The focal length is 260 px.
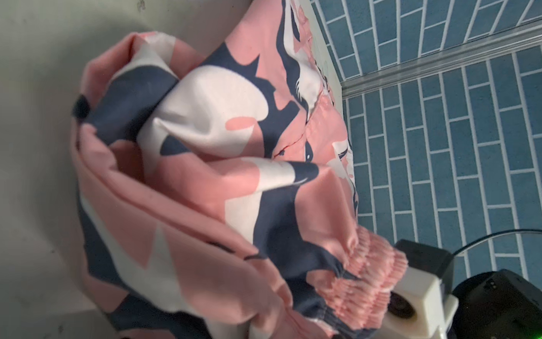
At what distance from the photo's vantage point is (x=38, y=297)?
69 mm

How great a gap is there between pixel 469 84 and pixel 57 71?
0.770 metres

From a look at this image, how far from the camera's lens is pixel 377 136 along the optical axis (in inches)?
27.61

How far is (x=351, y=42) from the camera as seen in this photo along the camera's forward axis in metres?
0.614

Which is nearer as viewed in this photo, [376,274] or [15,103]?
[15,103]

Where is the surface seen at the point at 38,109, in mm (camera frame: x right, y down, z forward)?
(-75, -18, 75)

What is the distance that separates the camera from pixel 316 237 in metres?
0.121

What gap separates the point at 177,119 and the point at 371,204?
26.48 inches

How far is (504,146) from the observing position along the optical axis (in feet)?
2.009

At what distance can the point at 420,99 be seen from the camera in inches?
26.65

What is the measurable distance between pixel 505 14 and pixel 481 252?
0.453 m

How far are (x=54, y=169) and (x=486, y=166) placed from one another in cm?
75.3

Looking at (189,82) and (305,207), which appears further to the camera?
(305,207)

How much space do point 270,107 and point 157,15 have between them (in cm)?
7.4

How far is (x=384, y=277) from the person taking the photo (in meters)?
0.128

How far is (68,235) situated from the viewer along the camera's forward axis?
0.078m

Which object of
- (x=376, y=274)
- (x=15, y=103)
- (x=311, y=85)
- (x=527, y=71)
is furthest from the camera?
(x=527, y=71)

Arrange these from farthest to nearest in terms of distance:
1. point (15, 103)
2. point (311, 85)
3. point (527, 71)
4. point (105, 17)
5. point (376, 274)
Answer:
point (527, 71) → point (311, 85) → point (376, 274) → point (105, 17) → point (15, 103)

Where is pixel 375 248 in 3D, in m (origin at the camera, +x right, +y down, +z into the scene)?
(0.050, 0.037, 0.134)

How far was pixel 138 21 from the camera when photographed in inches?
4.58

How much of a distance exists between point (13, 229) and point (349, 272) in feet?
0.428

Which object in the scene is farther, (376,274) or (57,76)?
(376,274)

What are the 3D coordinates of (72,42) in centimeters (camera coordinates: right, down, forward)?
(-7.2, -4.3, 8.7)
